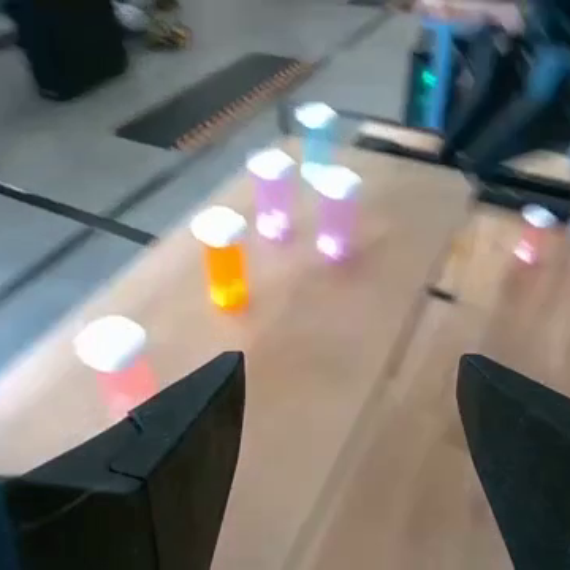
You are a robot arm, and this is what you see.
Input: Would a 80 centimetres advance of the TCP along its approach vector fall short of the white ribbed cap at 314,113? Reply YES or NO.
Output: NO
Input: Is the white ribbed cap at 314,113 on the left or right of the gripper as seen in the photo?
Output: left
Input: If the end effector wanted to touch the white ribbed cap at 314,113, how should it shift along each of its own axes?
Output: left by 1.2 centimetres, up by 4.8 centimetres, forward by 33.5 centimetres
